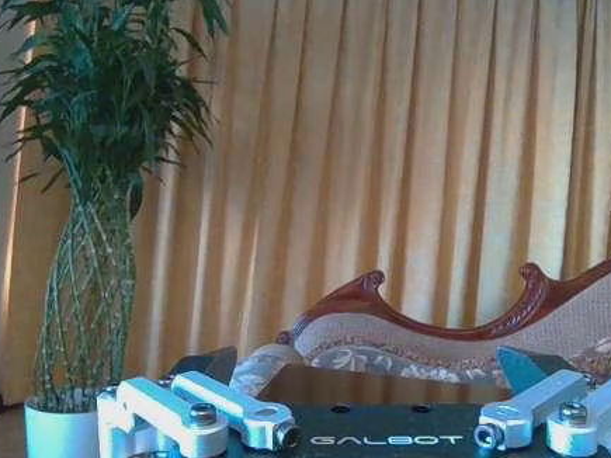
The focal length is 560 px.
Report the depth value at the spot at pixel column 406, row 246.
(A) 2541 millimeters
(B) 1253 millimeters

(A) 2541 millimeters

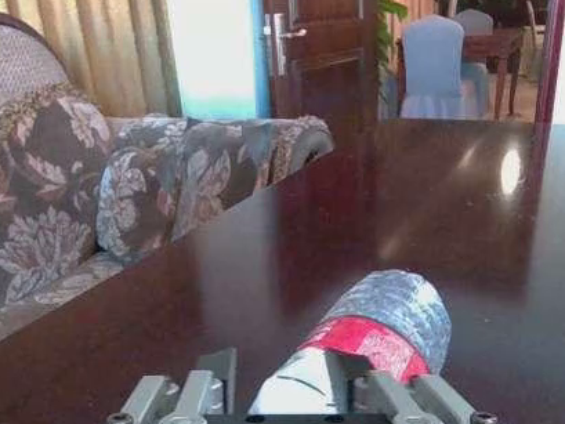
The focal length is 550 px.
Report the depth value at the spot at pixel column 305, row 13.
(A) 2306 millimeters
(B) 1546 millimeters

(A) 2306 millimeters

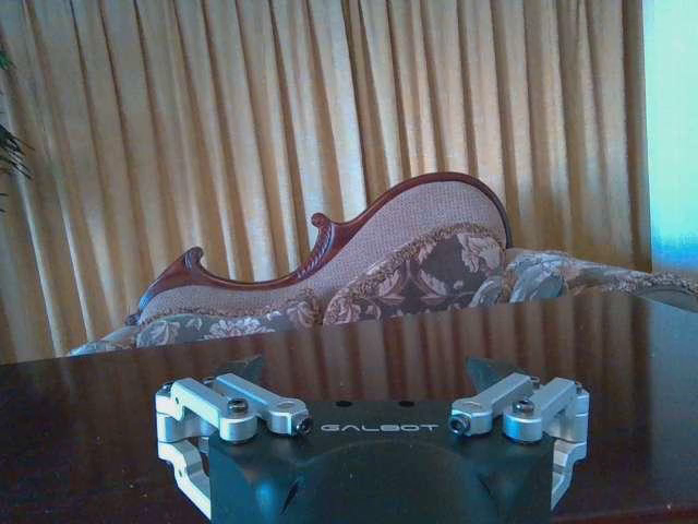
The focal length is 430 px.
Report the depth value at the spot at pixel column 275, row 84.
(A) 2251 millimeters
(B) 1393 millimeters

(A) 2251 millimeters

